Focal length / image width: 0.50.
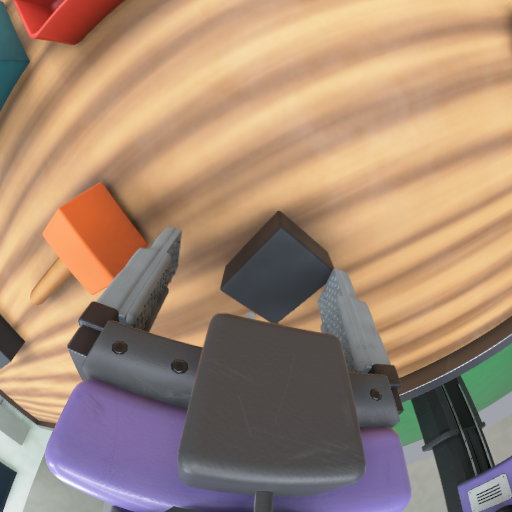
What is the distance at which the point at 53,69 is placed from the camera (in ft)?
0.373

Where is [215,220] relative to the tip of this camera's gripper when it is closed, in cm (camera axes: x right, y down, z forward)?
(-2.7, -3.2, 1.7)

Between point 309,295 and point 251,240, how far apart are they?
0.176ft

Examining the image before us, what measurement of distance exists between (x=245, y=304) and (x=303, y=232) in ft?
0.204

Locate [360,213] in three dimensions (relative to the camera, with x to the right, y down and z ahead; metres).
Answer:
(0.072, -0.029, 0.167)

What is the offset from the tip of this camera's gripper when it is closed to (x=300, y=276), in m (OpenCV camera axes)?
(0.029, 0.005, 0.001)

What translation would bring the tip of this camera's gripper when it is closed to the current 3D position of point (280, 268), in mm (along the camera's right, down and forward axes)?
(16, 0, -2)

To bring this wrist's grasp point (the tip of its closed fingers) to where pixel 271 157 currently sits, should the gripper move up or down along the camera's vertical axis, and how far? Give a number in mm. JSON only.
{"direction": "up", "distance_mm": 69}

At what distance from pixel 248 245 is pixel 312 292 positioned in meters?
0.053

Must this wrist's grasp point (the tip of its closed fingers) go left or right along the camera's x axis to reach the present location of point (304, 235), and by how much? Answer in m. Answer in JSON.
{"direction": "right", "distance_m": 0.033}

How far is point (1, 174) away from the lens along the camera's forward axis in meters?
0.154

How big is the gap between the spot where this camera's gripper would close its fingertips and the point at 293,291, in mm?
31

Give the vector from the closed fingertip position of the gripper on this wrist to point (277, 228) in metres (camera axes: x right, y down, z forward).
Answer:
(0.013, -0.023, -0.013)

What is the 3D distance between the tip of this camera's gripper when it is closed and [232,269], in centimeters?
1.8

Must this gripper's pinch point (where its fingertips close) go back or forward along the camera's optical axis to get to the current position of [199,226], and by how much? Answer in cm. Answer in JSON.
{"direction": "forward", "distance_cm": 2.0}

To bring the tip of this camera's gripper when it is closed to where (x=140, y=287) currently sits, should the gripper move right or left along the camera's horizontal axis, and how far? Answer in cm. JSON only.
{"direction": "left", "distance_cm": 4.6}

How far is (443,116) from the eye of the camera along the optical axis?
125 mm

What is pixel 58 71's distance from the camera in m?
0.115

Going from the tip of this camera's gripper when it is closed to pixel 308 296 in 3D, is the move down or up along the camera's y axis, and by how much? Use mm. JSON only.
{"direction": "down", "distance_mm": 19}

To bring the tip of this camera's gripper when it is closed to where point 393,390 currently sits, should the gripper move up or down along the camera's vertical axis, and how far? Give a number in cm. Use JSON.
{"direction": "down", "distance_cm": 4.6}
